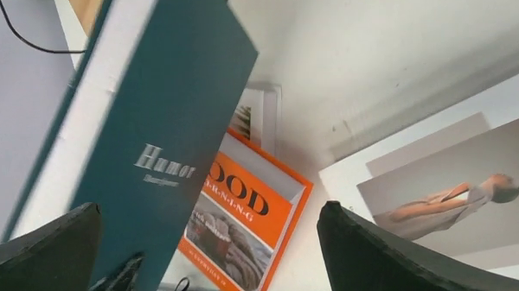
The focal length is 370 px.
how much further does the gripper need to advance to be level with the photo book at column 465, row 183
110 millimeters.

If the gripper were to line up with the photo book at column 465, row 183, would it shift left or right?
Right.

